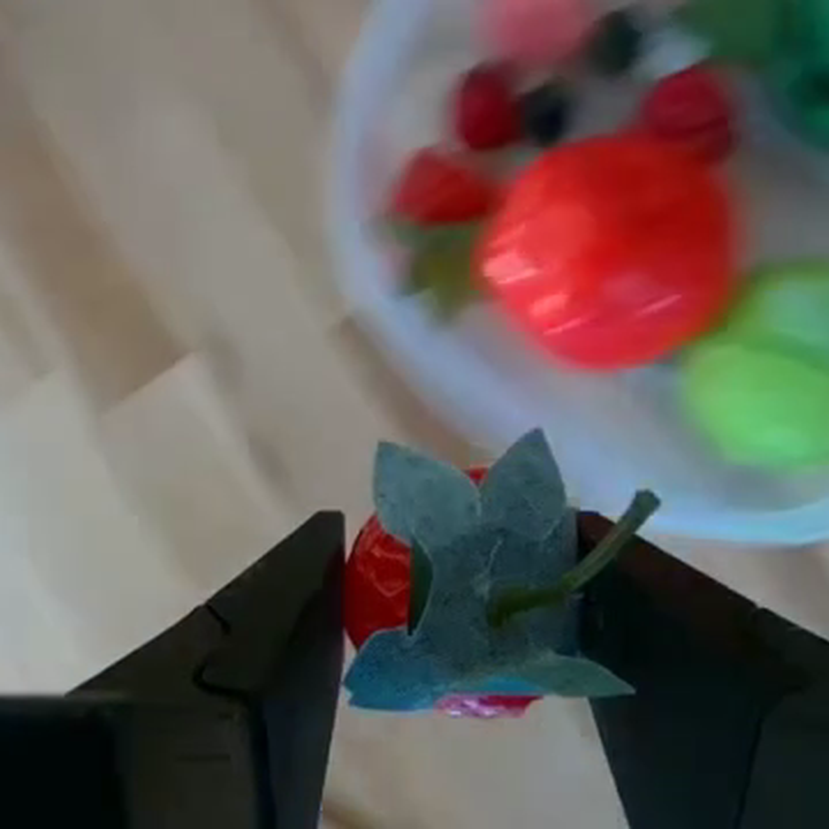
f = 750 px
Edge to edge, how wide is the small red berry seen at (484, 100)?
1.6 centimeters
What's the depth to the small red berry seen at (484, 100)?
19.5 centimeters
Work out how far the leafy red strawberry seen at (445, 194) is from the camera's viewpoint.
19.4 centimeters
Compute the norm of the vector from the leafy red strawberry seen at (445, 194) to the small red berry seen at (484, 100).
2.7 centimeters
